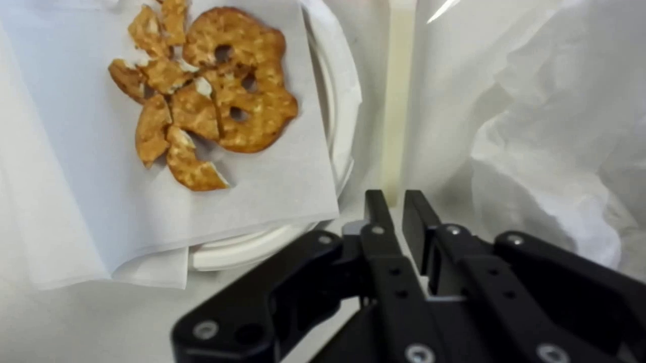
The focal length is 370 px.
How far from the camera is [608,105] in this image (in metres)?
0.140

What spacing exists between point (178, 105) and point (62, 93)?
4.3 cm

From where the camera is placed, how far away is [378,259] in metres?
0.103

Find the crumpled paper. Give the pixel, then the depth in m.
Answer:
(549, 141), 0.151 m

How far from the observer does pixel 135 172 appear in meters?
0.168

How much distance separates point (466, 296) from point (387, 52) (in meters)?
0.121

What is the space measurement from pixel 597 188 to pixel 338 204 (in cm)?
10.7

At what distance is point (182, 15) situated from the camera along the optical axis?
15.7cm

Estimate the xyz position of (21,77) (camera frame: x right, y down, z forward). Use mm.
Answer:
(-113, -39, 138)

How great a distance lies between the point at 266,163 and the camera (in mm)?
174

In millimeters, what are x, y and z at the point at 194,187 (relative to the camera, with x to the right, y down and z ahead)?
(-61, 2, 170)

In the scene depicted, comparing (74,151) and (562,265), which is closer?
(562,265)

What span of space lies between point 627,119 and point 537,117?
0.099 ft

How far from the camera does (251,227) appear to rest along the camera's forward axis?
0.180m

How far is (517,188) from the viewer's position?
0.149 m

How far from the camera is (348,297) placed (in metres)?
0.125

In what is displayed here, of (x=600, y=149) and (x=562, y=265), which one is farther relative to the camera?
(x=600, y=149)

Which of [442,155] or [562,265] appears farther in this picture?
[442,155]
